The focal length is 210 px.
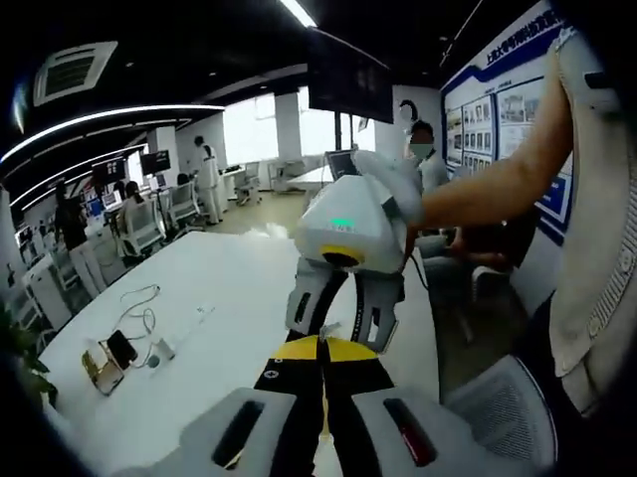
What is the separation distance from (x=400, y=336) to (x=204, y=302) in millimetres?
537

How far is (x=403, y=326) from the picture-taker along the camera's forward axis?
0.432 m

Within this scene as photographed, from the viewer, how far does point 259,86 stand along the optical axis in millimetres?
3834

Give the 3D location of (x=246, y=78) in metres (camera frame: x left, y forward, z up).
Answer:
(1.573, 3.208, 3.307)

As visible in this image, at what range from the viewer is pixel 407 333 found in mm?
412

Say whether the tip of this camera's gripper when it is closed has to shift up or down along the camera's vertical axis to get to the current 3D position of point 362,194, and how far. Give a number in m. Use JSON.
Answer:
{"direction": "up", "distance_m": 0.077}

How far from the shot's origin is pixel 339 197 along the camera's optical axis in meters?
0.124

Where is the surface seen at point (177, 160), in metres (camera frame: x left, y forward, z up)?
(4.610, 5.215, 2.469)

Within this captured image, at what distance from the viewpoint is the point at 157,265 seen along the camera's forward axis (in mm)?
726

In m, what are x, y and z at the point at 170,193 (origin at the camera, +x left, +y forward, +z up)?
(2.210, 2.438, 0.651)

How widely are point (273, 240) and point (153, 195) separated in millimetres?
3176

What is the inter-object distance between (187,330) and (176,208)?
2.872 m

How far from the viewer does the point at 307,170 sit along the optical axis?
14.986 ft

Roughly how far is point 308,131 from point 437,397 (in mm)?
5088

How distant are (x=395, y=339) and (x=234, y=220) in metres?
3.674

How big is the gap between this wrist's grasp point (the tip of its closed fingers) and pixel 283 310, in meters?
0.421

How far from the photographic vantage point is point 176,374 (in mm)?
303

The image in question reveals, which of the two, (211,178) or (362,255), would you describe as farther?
(211,178)

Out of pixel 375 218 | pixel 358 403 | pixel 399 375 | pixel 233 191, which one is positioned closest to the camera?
pixel 358 403

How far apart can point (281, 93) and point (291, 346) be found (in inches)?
218.77

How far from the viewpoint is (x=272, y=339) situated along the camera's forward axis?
423 mm

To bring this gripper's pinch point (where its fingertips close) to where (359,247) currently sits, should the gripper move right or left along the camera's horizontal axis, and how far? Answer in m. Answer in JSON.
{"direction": "right", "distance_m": 0.023}

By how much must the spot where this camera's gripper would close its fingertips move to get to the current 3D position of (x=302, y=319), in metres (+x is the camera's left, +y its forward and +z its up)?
(0.014, 0.042, -0.018)

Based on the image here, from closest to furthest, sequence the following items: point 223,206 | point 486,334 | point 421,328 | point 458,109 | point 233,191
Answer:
point 421,328 < point 486,334 < point 458,109 < point 223,206 < point 233,191

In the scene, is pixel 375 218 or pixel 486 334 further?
pixel 486 334

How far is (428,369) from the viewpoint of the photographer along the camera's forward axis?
1.040ft

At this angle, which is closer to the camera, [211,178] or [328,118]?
[211,178]
